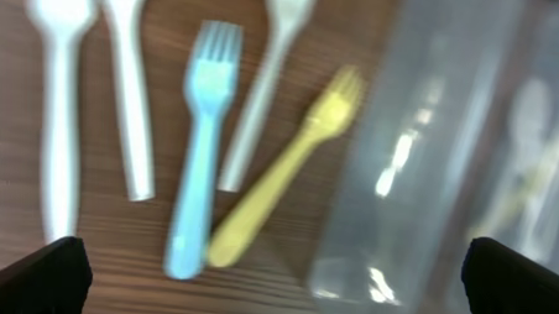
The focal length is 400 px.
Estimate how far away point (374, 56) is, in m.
0.283
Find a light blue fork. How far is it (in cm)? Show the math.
Position in the image: (212, 72)
Edges: (183, 278), (219, 22)
Apparent size = sqrt((219 - 183)^2 + (278 - 22)^2) = 259 px
Actual size: about 15.7 cm
Distance = focal length * actual size / apparent size = 400 * 15.7 / 259 = 24.2 cm
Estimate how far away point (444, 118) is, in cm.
31.9
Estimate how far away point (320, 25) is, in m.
0.263
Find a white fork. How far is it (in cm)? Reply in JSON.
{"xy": [61, 8], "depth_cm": 20.1}
